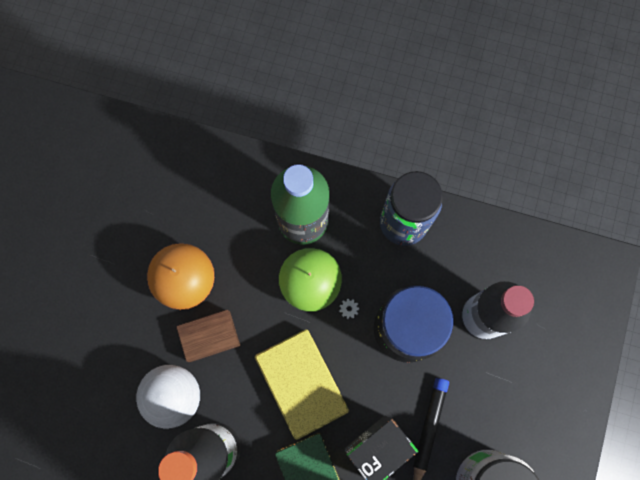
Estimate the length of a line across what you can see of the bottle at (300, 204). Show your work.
Physical span ≈ 6.0 cm
Edges: (273, 204), (328, 204)
Apparent span = 328 - 273 = 55 px
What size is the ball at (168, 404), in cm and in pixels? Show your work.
Physical span ≈ 6.8 cm
Edges: (168, 365), (168, 427)
Apparent span = 427 - 365 = 62 px
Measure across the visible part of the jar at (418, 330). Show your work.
Physical span ≈ 7.9 cm
Edges: (387, 298), (439, 351)
Apparent span = √((439 - 387)² + (351 - 298)²) = 74 px
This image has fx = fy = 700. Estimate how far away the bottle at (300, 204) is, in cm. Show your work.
Depth = focal length · physical span / apparent span = 700 · 6.0 / 55 = 76.4 cm
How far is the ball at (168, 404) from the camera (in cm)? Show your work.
Depth = focal length · physical span / apparent span = 700 · 6.8 / 62 = 76.8 cm
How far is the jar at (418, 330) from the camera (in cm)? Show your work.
Depth = focal length · physical span / apparent span = 700 · 7.9 / 74 = 74.7 cm
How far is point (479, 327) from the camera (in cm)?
79.2
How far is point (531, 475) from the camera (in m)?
0.74
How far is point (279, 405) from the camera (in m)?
0.82
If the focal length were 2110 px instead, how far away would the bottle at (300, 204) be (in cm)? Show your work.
Depth = focal length · physical span / apparent span = 2110 · 6.0 / 55 = 230.2 cm
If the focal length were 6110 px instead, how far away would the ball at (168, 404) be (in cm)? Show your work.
Depth = focal length · physical span / apparent span = 6110 · 6.8 / 62 = 670.1 cm
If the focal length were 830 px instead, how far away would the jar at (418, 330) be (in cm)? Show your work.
Depth = focal length · physical span / apparent span = 830 · 7.9 / 74 = 88.6 cm
